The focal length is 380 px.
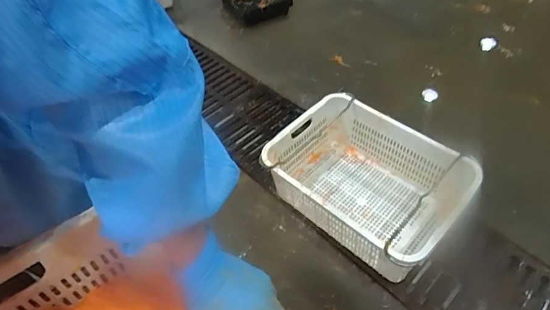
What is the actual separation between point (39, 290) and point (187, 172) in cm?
34.4

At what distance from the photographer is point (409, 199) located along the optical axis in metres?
1.36

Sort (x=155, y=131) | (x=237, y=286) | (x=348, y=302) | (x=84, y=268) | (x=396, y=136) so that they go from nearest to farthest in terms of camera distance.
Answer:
(x=155, y=131), (x=237, y=286), (x=84, y=268), (x=348, y=302), (x=396, y=136)

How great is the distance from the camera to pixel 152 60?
0.894 ft

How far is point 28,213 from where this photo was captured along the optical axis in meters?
0.48

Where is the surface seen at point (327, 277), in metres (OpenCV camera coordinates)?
(0.172, 0.392, 1.220)

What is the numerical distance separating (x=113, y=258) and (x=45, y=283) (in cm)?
8.7

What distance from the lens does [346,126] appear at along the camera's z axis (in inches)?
58.17

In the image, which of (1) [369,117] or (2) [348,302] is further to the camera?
(1) [369,117]

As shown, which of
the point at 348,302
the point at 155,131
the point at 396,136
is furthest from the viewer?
the point at 396,136

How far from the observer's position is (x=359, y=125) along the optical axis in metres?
1.43

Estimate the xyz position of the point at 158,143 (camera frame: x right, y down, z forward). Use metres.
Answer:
(-0.092, -0.010, 0.306)

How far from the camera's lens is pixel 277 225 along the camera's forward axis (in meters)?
1.34

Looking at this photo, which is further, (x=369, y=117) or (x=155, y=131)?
(x=369, y=117)

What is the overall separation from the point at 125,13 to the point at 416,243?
1.20 m

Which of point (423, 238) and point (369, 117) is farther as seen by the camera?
point (369, 117)

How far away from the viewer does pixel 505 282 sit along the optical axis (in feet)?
4.04

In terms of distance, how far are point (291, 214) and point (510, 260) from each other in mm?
765

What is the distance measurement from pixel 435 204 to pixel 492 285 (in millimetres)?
324

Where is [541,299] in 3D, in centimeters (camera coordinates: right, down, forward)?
(82.8, 44.7, 114.5)

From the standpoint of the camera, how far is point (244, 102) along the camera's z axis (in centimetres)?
184.3

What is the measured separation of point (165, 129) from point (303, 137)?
1.12m

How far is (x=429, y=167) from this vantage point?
4.196ft
